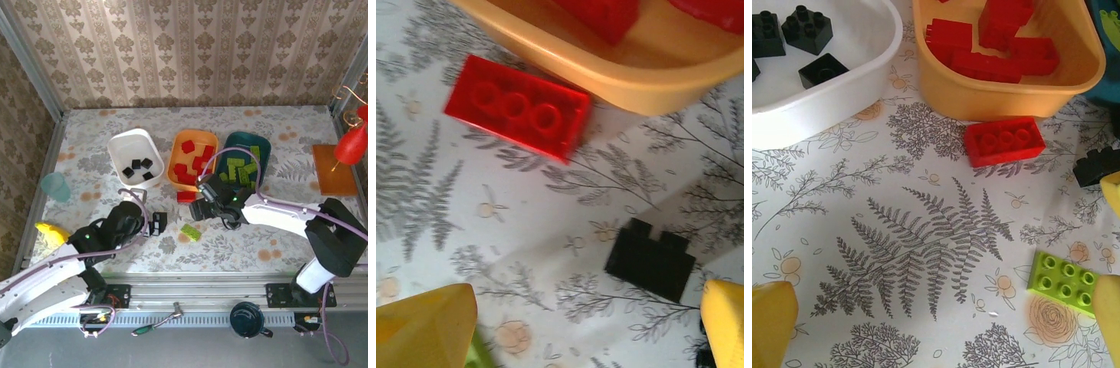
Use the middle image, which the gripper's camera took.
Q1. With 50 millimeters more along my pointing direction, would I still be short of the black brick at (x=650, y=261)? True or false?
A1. False.

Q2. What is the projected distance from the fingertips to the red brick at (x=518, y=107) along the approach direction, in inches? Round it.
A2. 3 inches.

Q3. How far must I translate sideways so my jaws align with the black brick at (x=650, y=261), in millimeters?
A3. 24 millimeters to the right.

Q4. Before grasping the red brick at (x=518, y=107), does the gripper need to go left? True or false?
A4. True.

